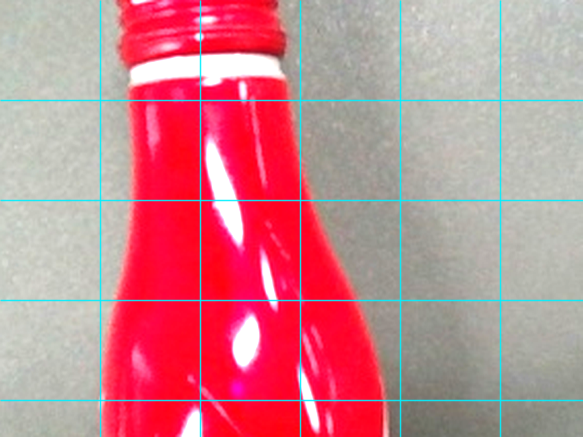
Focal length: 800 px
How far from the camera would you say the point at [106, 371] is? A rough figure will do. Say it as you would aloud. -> fourteen centimetres
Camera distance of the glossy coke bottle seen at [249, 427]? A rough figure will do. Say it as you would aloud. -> twelve centimetres
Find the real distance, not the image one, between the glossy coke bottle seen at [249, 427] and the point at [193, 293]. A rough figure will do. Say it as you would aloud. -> two centimetres
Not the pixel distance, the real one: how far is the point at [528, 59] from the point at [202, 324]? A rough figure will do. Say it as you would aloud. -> nine centimetres
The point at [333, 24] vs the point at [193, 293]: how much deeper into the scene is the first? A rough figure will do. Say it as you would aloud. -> four centimetres
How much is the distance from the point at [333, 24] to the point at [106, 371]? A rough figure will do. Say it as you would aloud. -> eight centimetres
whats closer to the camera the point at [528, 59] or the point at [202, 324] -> the point at [202, 324]
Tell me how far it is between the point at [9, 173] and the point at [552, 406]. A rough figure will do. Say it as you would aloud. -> thirteen centimetres
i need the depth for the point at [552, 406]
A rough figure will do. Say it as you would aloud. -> seventeen centimetres
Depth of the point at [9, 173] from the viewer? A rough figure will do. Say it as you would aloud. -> seventeen centimetres
